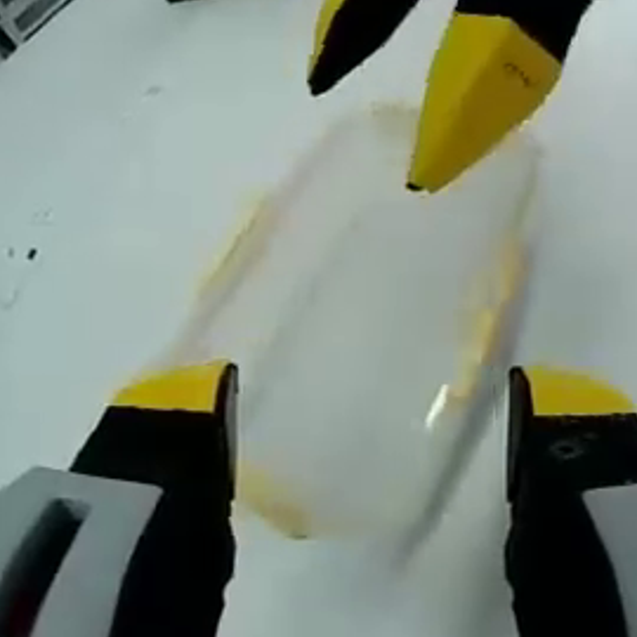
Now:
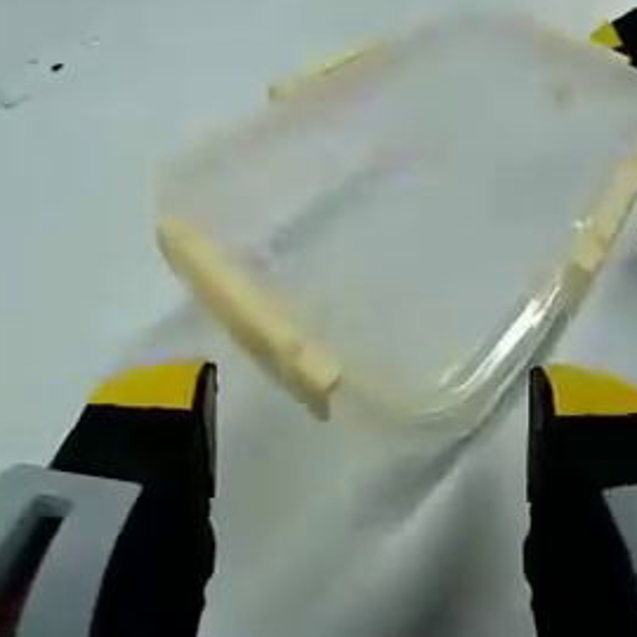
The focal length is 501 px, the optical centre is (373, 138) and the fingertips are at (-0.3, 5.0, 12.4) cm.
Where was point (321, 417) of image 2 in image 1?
[302, 536]
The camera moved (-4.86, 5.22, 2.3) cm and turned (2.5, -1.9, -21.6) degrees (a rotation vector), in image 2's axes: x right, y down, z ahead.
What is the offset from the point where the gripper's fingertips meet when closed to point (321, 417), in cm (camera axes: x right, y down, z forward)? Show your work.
Same point in image 1: (302, 536)
Lens distortion: too large to triangulate
Depth ≈ 10.6 cm
Right of the camera ≈ -1.2 cm
Down from the camera ≈ 6.7 cm
From the fingertips = (right, down, depth) - fingertips = (-1.2, 6.7, 10.6) - (-0.3, 5.0, 12.4) = (-0.9, 1.7, -1.8) cm
Between the fingers? maybe
